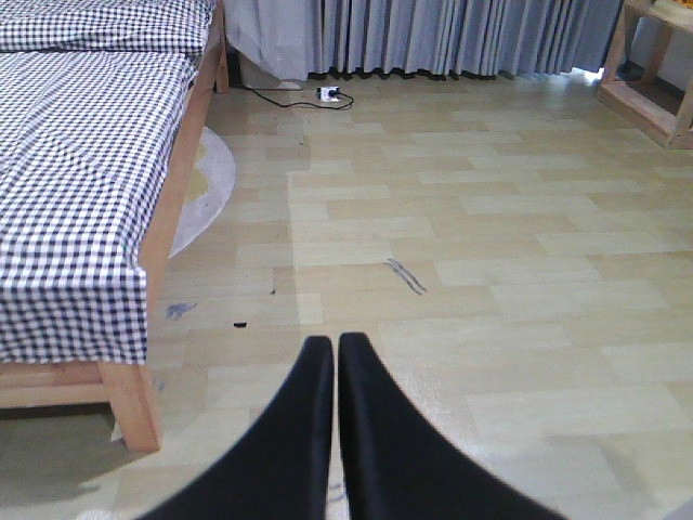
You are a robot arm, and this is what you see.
Does point (547, 215) fall at a range of less than 0.95 m from the camera?
a. Yes b. No
b
Let me know the depth of point (269, 64).
a. 6.69 m b. 1.81 m c. 2.80 m d. 4.32 m
c
Please tell me the depth of point (257, 290) as seen from the camera.
a. 1.56 m b. 3.40 m c. 7.42 m
a
For this image, determine the depth of point (506, 33).
a. 3.02 m b. 1.77 m
a
What distance separates point (130, 21) from the camera?
a. 1.73 m b. 1.20 m c. 2.50 m
a
Is point (614, 166) further back in the scene than point (266, 59)?
a. No b. Yes
a
Point (130, 21) to point (506, 33), how far?
a. 0.68 m b. 1.20 m c. 3.73 m d. 2.11 m
d
Point (257, 290) to point (266, 59), how far?
a. 2.48 m b. 1.64 m c. 1.08 m d. 0.71 m
b
